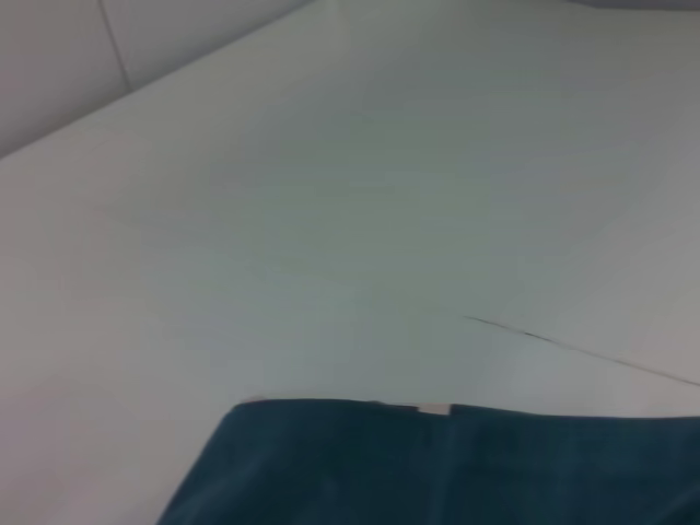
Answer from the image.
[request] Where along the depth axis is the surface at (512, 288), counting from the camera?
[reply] About 40.1 centimetres.
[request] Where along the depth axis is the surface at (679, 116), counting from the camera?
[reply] About 55.1 centimetres.
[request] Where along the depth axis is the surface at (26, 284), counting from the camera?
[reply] About 48.7 centimetres.
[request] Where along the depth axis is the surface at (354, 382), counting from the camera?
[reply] About 35.4 centimetres.
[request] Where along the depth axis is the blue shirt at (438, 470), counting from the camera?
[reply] About 29.6 centimetres.
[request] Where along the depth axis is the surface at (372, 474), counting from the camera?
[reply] About 30.0 centimetres.
